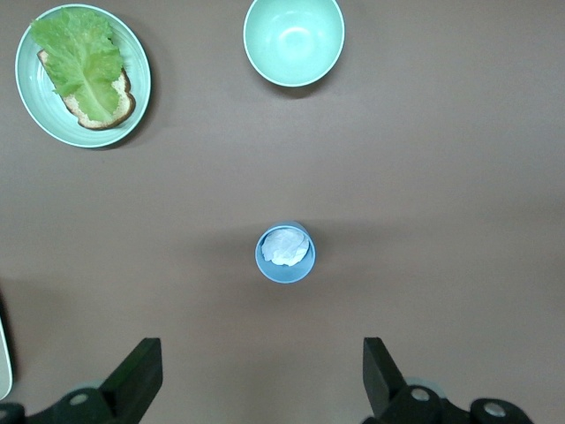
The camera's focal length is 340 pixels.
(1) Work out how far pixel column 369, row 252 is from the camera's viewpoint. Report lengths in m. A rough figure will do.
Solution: 0.55 m.
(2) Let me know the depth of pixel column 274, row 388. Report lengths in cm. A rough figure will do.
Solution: 60 cm.
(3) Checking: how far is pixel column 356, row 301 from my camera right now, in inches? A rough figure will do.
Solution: 22 in.
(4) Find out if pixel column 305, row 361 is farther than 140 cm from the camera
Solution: No.
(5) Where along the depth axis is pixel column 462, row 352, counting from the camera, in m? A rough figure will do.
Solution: 0.57 m.
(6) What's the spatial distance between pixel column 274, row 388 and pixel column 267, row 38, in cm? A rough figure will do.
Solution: 57 cm.
